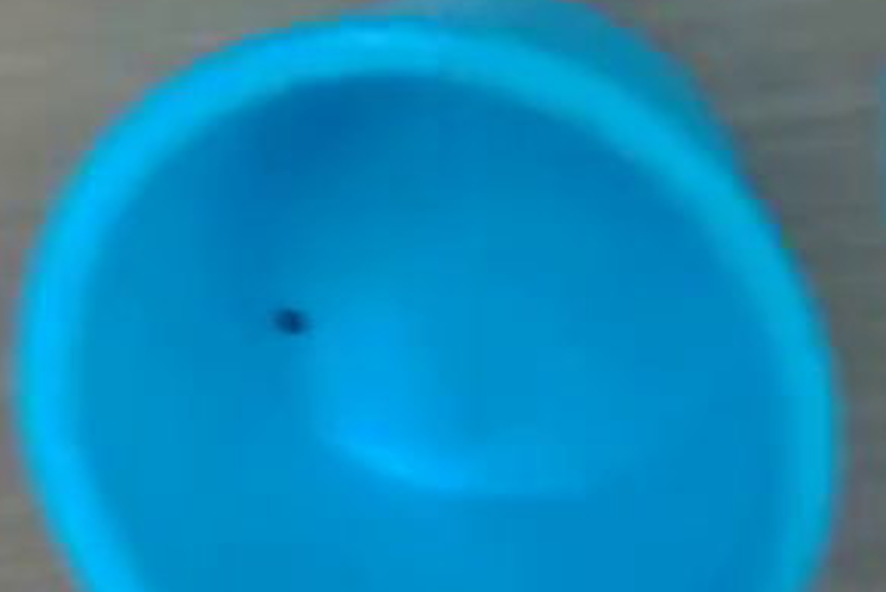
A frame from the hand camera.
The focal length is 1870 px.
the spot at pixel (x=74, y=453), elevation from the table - 7.2 cm.
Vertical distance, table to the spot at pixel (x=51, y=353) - 7.3 cm.
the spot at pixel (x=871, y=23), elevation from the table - 0.0 cm.
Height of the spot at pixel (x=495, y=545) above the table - 2.3 cm.
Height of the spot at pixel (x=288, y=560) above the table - 4.2 cm.
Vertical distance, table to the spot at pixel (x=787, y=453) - 7.7 cm.
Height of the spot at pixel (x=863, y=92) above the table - 0.0 cm.
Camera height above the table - 27.9 cm.
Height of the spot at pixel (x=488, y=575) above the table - 3.1 cm.
